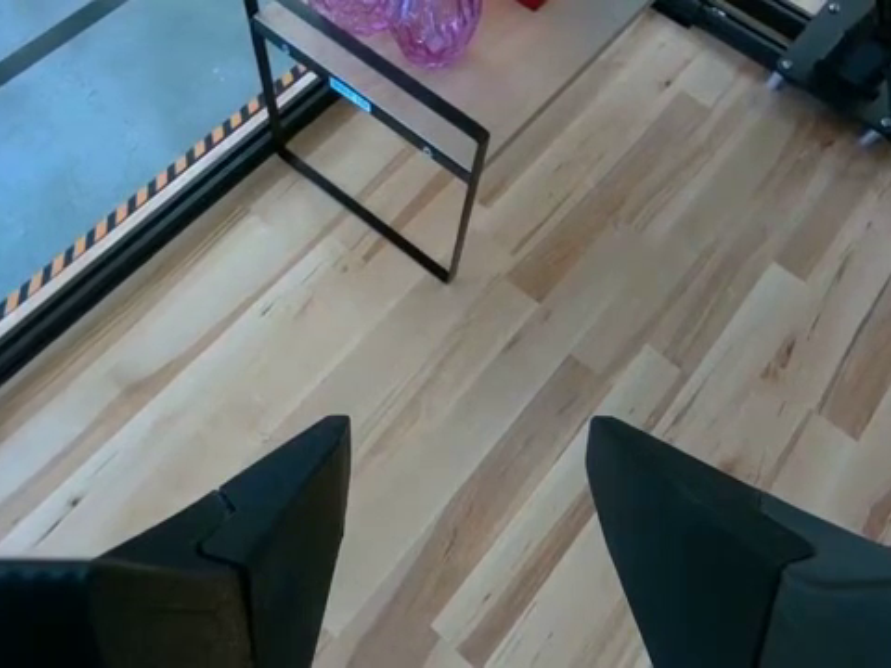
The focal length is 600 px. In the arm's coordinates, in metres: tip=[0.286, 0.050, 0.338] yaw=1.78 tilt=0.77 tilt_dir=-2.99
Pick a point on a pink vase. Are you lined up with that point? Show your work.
Pink vase: pixel (429, 47)
Spot straight below the gripper: (415, 567)
Offset right in the image ~ 0.004 m
Offset up in the image ~ 0.304 m
Image right, in the arm's axes = (cos(yaw), sin(yaw)) = (cos(1.78), sin(1.78)) = (-0.208, 0.978)
Image up, in the arm's axes = (-sin(yaw), cos(yaw)) = (-0.978, -0.208)
Move = offset right * image right + offset up * image up = 0.004 * (-0.208, 0.978) + 0.304 * (-0.978, -0.208) = (-0.298, -0.059) m
New position = tip + move = (0.286, 0.050) + (-0.298, -0.059) = (-0.012, -0.009) m
Length of the move = sqrt((-0.298)**2 + (-0.059)**2) = 0.304 m
Lined up (within 0.02 m)? 0.304 >= 0.02, so no
